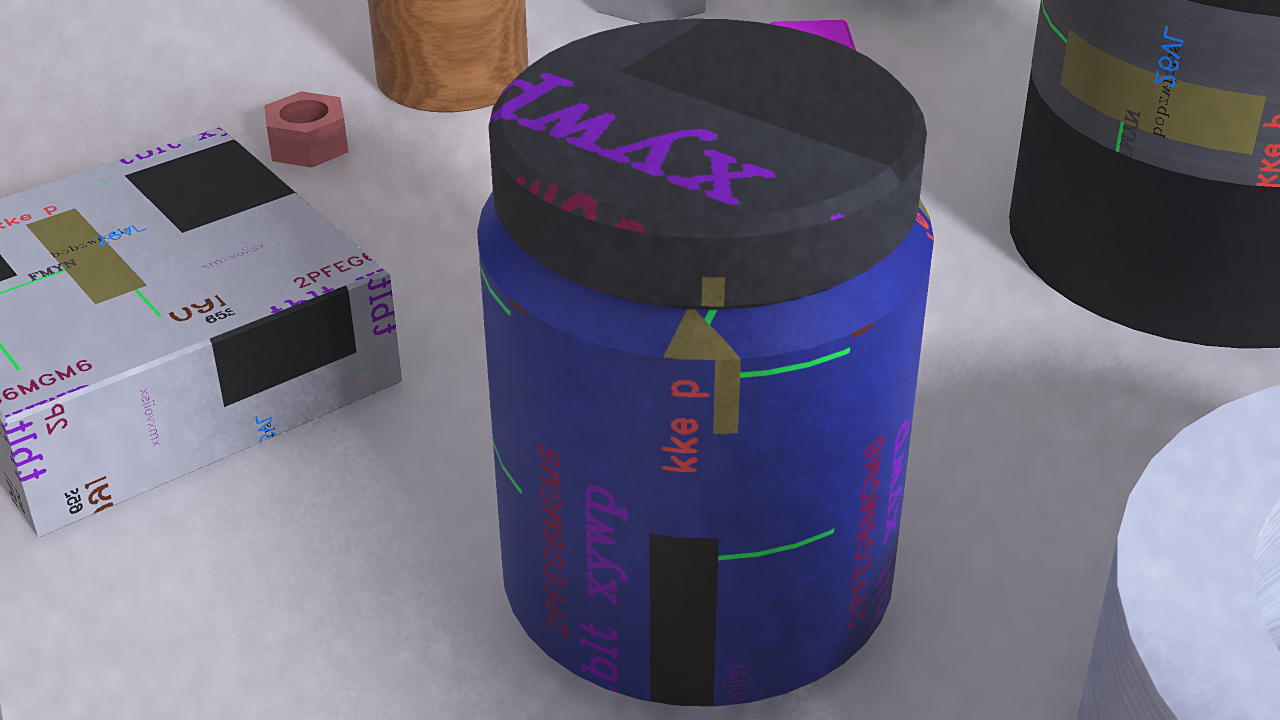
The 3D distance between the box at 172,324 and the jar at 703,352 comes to 0.132 meters.
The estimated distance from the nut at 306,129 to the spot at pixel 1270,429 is 0.248 meters.
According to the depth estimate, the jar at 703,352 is 0.229 meters from the camera.
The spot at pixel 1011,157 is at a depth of 0.424 meters.
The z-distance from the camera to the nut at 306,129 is 0.416 meters.
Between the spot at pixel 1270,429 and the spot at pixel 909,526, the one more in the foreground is the spot at pixel 1270,429.
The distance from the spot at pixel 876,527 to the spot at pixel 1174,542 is 0.047 meters.
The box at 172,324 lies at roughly 0.318 meters from the camera.
